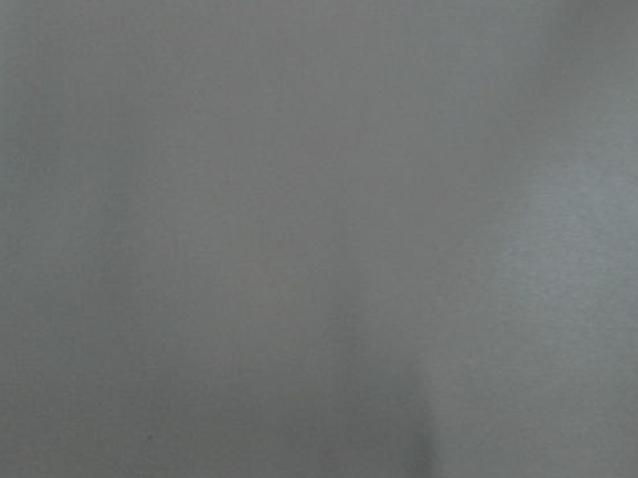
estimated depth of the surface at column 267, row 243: 24 cm
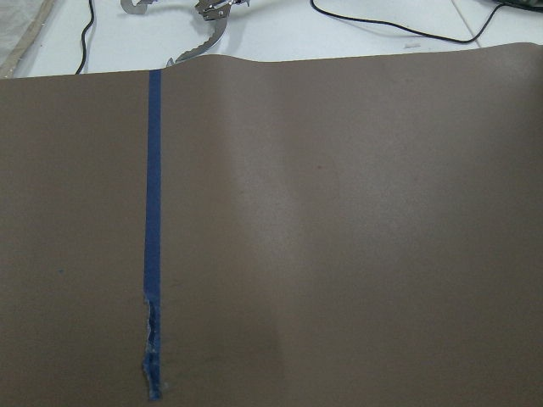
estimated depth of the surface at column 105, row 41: 51 cm
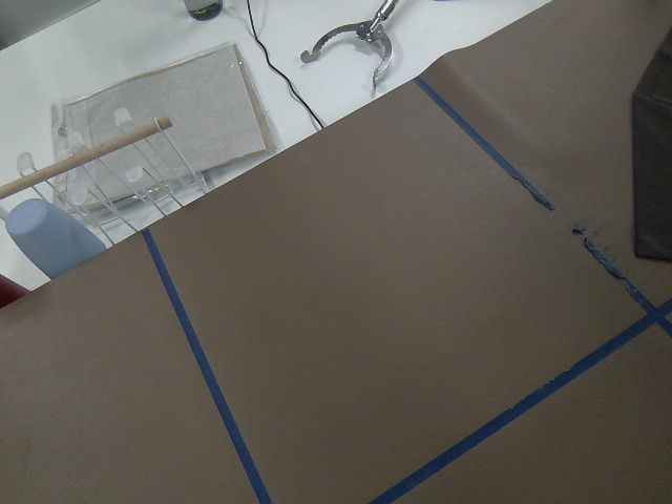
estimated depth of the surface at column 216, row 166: 75 cm
